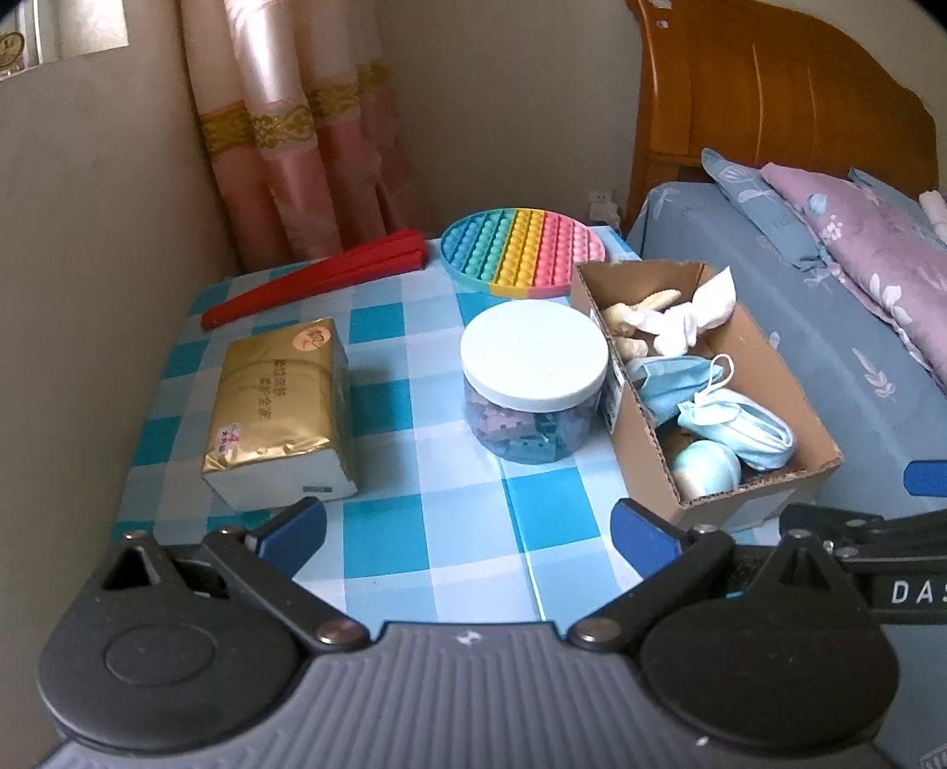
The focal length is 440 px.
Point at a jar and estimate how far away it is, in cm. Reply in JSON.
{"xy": [534, 359], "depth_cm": 27.7}
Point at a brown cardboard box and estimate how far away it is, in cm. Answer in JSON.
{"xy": [761, 377], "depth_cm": 29.1}
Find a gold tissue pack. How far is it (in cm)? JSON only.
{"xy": [281, 433], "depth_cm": 25.7}
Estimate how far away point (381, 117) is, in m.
0.808
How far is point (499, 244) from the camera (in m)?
0.500
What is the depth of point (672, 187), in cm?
93.7
